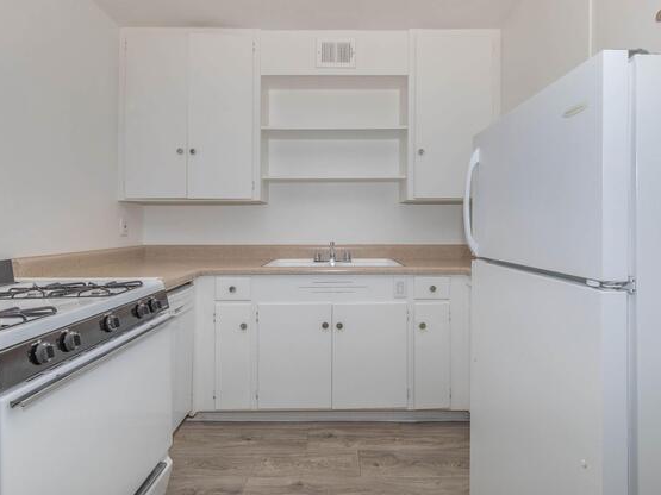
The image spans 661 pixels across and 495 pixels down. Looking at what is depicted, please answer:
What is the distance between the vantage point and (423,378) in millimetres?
2259

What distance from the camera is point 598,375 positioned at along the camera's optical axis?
800 millimetres

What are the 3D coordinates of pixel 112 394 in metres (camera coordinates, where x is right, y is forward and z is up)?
(-0.60, 1.14, -0.40)

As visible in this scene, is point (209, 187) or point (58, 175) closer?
point (58, 175)

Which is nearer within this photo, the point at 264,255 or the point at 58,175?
the point at 58,175

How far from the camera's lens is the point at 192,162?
2460 mm

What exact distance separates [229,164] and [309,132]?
55cm

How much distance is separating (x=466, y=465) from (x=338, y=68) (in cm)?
221

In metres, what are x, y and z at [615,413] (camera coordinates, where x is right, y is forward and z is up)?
(0.54, 0.79, -0.31)

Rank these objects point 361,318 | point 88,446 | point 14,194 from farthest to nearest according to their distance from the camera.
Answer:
point 361,318 → point 14,194 → point 88,446

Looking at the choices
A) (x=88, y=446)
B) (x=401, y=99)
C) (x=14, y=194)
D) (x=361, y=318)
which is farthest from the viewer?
(x=401, y=99)

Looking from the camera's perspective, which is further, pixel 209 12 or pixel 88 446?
pixel 209 12

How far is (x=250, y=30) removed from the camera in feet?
8.06

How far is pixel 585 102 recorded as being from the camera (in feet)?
2.75

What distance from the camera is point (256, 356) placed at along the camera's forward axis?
7.34ft

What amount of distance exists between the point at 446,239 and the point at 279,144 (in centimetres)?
128

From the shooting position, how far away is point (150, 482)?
4.54ft

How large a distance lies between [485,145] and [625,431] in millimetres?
874

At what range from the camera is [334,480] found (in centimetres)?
177

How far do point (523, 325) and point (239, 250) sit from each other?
2044 millimetres

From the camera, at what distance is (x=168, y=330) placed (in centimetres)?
154

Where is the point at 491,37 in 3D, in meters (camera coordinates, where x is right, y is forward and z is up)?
(0.95, 2.47, 1.24)

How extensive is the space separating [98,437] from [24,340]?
383 mm
